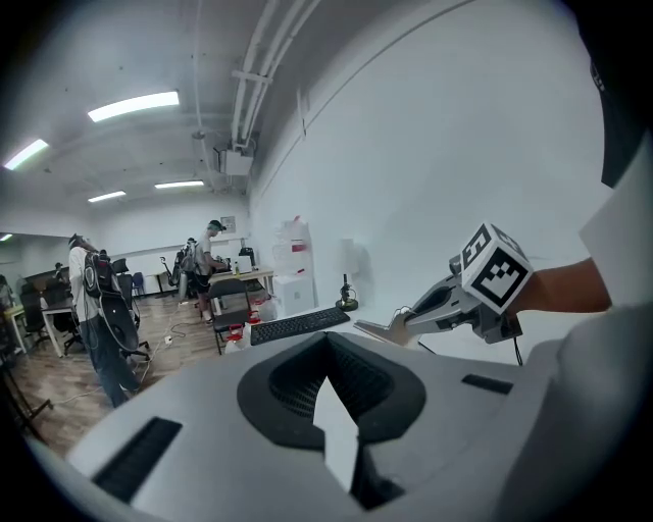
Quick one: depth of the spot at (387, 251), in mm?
approx. 681 mm
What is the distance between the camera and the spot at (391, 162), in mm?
approx. 581 mm
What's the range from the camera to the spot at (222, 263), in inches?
approx. 91.7 in
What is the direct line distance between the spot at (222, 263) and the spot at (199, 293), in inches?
approx. 24.4 in
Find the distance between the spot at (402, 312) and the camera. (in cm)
approx. 24.6 cm
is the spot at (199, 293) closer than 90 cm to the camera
no
